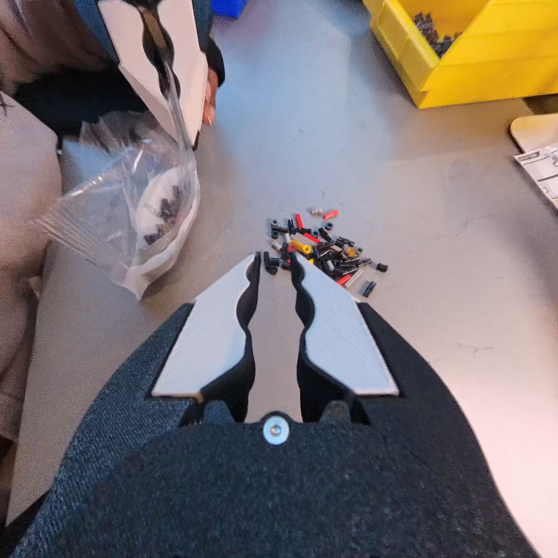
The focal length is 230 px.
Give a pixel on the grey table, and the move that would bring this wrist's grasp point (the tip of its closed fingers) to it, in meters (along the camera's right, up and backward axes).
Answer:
(332, 145), offset (0.062, 0.142, -0.121)

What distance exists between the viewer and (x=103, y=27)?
0.526ft

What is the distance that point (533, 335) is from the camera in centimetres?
20.7

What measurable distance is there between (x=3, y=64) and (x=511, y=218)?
0.546 metres

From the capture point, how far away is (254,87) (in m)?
0.300

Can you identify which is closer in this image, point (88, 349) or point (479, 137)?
point (88, 349)

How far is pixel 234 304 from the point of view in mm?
93

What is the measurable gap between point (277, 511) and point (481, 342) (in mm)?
239

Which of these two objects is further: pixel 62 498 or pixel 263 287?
pixel 263 287

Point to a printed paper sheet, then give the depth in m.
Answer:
(540, 172), 0.268 m

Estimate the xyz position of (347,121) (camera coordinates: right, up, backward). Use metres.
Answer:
(0.085, 0.194, -0.289)

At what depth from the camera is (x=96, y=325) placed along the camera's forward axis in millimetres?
191

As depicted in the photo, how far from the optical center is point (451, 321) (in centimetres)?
20.7

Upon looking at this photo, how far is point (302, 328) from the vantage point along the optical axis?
19.9cm

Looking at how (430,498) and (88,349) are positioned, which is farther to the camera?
(88,349)

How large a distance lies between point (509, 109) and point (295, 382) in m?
0.443

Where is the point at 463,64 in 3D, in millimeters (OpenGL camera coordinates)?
(201, 232, -254)

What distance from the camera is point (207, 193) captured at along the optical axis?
9.50 inches

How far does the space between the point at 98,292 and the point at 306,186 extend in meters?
0.220
